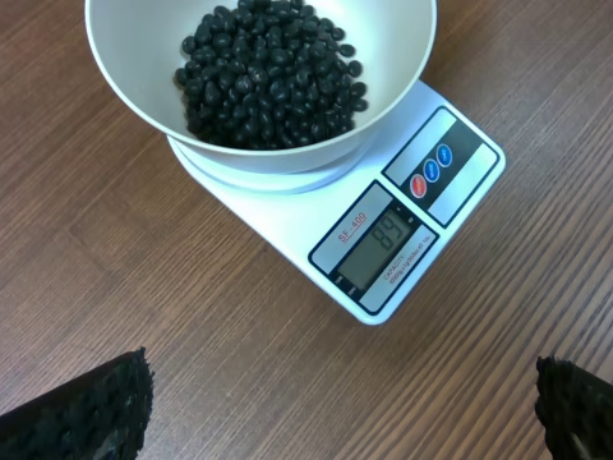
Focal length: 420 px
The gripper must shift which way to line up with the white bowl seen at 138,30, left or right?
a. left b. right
a
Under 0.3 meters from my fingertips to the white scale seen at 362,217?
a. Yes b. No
a
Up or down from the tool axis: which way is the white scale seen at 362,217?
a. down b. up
a
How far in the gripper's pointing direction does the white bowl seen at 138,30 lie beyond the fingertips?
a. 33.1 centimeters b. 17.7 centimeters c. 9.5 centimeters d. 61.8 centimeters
b
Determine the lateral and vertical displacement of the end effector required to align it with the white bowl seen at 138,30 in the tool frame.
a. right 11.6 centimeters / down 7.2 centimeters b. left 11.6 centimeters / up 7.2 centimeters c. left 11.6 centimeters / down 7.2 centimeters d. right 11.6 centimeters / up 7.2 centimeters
b
